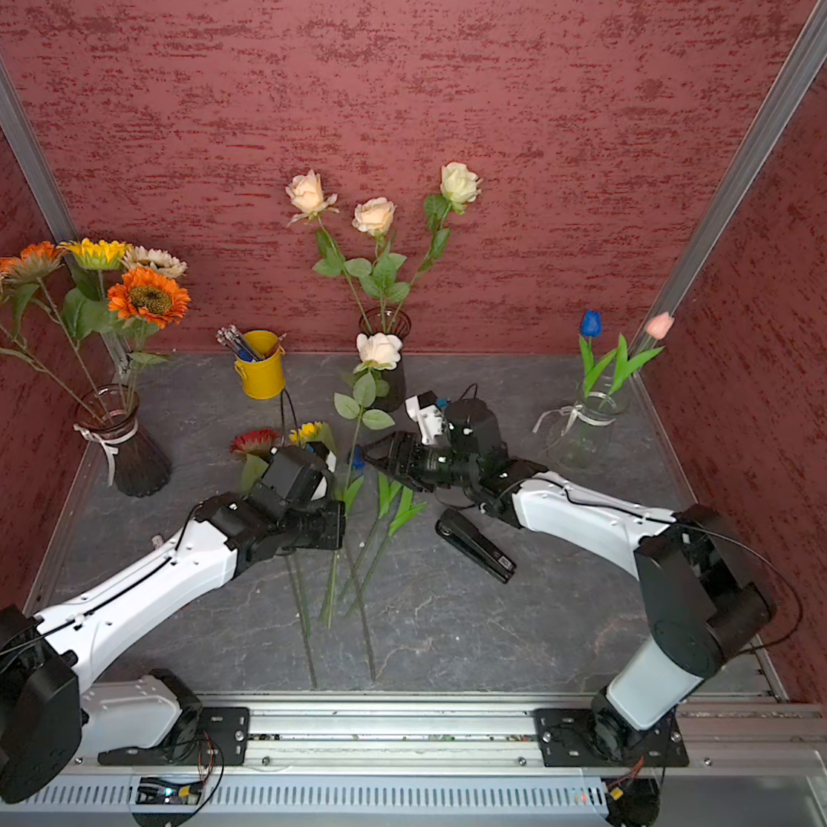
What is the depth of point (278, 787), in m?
0.722
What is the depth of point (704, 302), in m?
1.044
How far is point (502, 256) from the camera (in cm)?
106.5
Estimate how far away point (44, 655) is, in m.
0.438
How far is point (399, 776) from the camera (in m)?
0.748
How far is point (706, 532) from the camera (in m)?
0.480
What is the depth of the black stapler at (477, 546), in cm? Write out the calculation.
Opposite edges: (441, 516), (513, 577)
True span ≈ 15.2 cm
Span in pixels = sqrt((513 - 441)^2 + (577 - 516)^2) = 94 px
Focal length ≈ 540 px
Depth = focal length * true span / span in pixels = 540 * 15.2 / 94 = 87.3 cm
